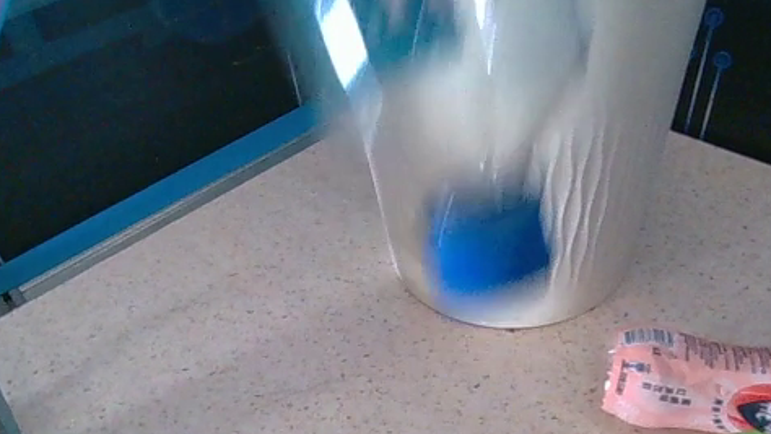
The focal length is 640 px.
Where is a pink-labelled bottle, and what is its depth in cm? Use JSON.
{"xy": [739, 392], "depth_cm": 39.8}
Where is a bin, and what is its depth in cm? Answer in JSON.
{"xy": [641, 124], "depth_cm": 40.6}
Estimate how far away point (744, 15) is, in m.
0.598
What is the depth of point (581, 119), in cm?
38.1
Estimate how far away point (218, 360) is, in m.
0.552
